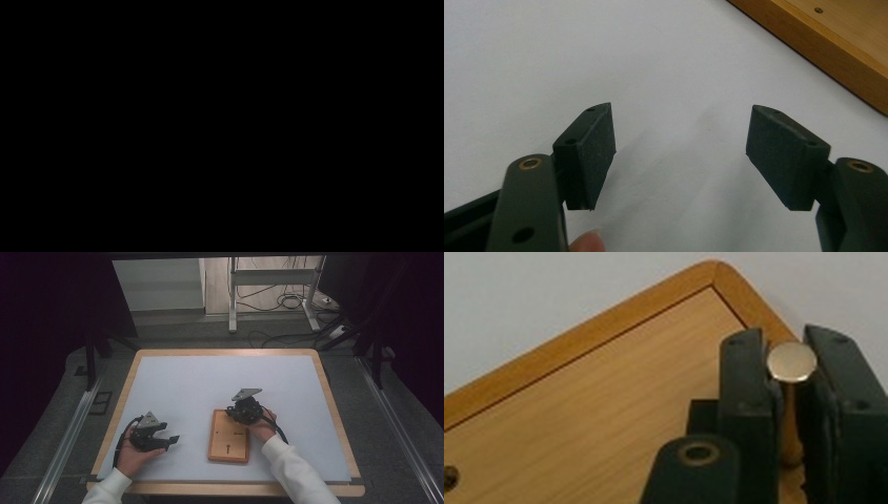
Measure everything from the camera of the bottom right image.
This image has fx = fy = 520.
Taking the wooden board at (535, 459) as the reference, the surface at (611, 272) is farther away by 5.2 centimetres.
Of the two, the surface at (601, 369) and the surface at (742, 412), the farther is the surface at (601, 369).
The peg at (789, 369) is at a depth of 8.6 centimetres.
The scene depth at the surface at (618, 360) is 13.2 centimetres.
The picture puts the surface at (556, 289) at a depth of 17.4 centimetres.
